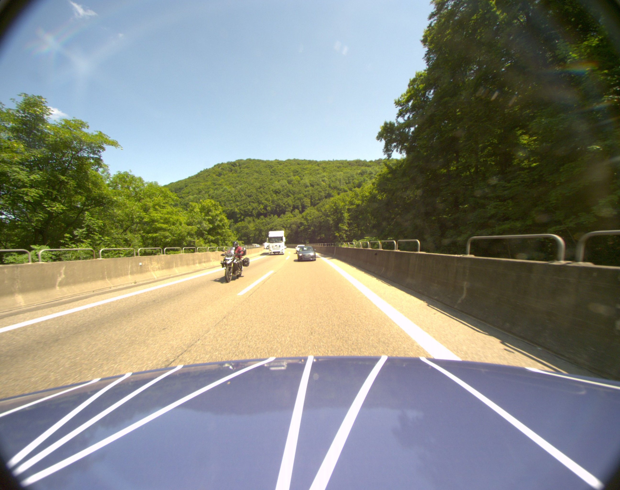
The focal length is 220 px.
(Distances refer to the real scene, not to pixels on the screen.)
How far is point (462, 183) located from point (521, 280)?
2112cm

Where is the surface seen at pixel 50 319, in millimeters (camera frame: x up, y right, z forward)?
(-1782, -6487, 5418)

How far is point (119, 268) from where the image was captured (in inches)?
360

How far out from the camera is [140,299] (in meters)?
7.27

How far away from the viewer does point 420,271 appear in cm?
635

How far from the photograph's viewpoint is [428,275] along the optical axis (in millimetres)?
5937

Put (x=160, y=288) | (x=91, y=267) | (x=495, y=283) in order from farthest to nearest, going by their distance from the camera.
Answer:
(x=160, y=288) → (x=91, y=267) → (x=495, y=283)

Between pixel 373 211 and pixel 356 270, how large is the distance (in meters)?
33.3

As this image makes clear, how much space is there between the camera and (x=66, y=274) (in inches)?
282

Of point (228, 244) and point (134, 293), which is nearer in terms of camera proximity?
point (134, 293)

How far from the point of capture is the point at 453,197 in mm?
21483

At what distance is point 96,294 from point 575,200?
25138mm

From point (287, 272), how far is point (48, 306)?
9.09 m

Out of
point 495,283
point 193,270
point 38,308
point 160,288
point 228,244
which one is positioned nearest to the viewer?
point 495,283

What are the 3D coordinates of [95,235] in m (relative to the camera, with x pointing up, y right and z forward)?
(0.80, -14.13, 14.28)

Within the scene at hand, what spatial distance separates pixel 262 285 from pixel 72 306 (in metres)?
5.79

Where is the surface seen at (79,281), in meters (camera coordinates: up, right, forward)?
(-1.18, -8.02, 7.53)

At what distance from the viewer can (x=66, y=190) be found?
45.0ft

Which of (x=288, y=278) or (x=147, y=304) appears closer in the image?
(x=147, y=304)

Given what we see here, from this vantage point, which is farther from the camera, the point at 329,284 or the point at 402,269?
the point at 329,284

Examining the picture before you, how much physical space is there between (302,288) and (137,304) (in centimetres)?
522

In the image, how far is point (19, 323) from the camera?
518cm

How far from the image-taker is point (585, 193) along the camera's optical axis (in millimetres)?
11934
